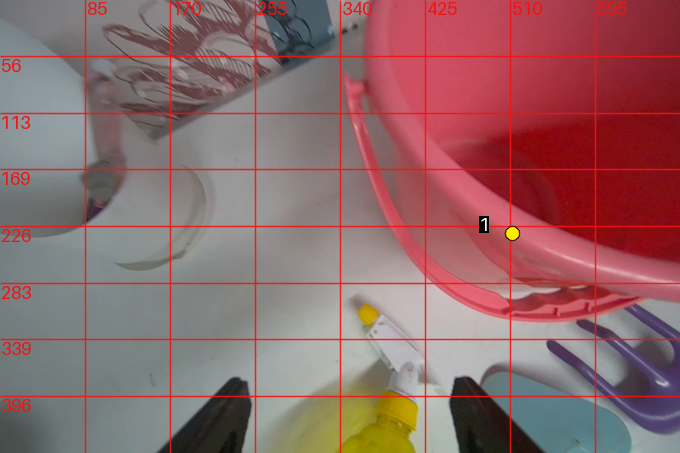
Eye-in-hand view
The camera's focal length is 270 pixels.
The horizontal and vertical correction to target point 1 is 5.3 centimeters right and 4.9 centimeters up.
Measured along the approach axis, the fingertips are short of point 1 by 1.7 centimeters.
